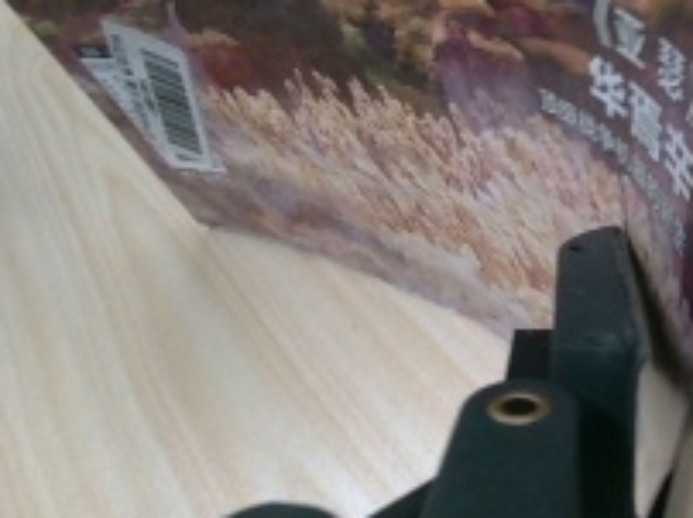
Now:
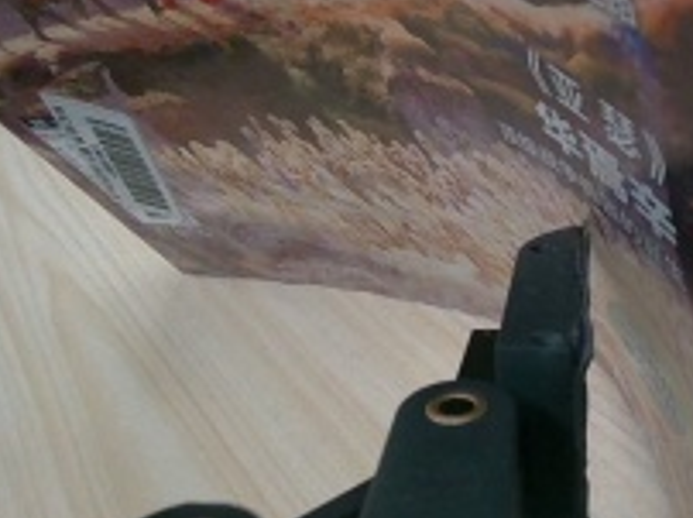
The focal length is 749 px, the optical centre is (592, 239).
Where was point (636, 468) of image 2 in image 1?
hidden
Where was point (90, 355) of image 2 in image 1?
[146, 250]
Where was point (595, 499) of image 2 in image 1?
hidden
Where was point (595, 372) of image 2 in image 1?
hidden
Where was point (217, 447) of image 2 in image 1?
[260, 332]
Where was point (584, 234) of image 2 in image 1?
moved
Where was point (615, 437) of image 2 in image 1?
hidden
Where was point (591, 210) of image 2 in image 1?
moved
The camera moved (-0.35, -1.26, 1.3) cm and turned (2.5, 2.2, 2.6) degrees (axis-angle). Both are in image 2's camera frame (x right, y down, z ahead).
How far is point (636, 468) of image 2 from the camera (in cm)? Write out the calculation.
In image 1: hidden, so can't triangulate
Depth ≈ 14.6 cm
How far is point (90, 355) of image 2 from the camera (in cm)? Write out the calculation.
In image 1: (146, 250)
Lens distortion: small
Without the rotation = (146, 250) rotated by (-2.5, -2.2, -2.6) degrees = (107, 305)
Disparity in y = 305 - 355 = -50 px
Pixels from centre = 305 - 239 = 66 px
Depth = (focal length × move down - pixels from centre × move ahead) / disparity = (749 × (-1.26) - 66 × 1.3) / (-50) = (-943.74 - 85.8) / (-50) = -1029.54 / (-50) = 20.6 cm
